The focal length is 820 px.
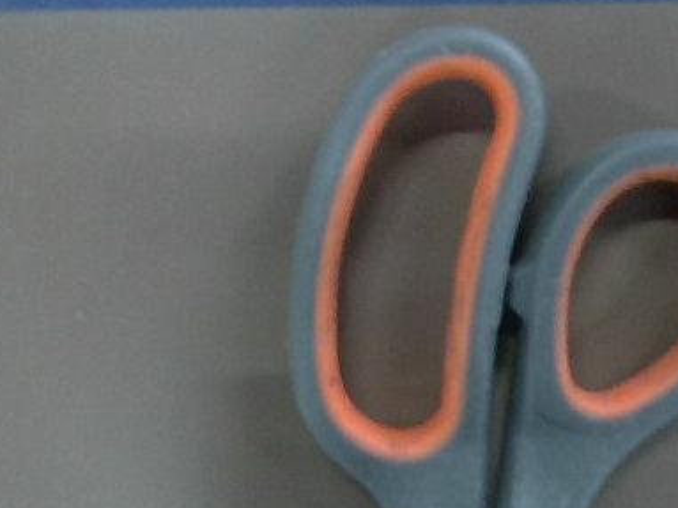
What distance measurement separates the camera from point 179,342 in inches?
5.67

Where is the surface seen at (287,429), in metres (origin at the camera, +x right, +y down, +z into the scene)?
(-0.009, 0.031, 0.144)

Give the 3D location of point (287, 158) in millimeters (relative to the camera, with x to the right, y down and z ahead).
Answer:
(-8, -16, 140)

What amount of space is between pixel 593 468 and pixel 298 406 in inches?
2.03

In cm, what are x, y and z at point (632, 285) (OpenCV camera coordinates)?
(5.0, 0.5, 13.6)

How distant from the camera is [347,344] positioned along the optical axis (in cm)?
14.0

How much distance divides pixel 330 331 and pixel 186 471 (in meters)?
0.037

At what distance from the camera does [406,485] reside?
0.135 metres

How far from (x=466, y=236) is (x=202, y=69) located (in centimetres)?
5.1

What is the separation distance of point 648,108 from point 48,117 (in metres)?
0.100

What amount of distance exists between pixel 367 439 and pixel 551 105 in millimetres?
64

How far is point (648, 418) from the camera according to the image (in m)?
0.132

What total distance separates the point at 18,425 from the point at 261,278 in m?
0.049

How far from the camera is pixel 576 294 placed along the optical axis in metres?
0.136

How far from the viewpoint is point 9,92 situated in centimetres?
14.2

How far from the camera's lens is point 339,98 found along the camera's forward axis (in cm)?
13.9

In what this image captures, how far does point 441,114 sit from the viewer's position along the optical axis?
0.136 metres

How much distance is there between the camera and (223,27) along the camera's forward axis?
139 mm
